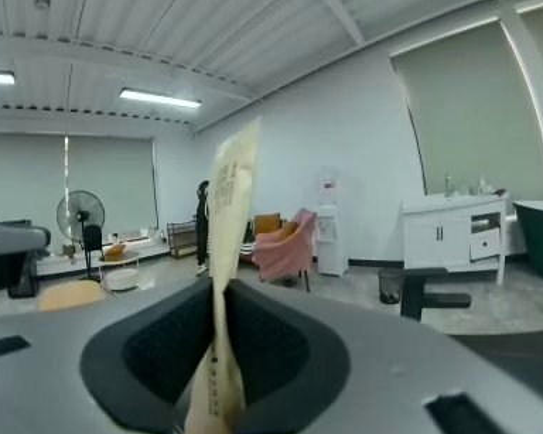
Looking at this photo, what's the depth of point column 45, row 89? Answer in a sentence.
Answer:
Point column 45, row 89 appears at a camera distance of 1.56 m.
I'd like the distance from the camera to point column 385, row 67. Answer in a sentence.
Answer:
The photo places point column 385, row 67 at a depth of 2.23 m.
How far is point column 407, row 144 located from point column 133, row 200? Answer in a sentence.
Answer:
A straight line from point column 407, row 144 to point column 133, row 200 would be 4.73 m long.
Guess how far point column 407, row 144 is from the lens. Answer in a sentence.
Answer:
The range from the camera to point column 407, row 144 is 2.36 m.
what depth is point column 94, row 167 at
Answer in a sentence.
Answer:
The camera sees point column 94, row 167 at a depth of 3.08 m.
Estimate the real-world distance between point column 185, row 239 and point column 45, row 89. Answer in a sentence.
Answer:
The distance separating point column 185, row 239 and point column 45, row 89 is roughly 3.76 m.
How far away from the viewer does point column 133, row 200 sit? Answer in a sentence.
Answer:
As far as I can tell, point column 133, row 200 is 3.78 m from the camera.
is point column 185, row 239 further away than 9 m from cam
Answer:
No.
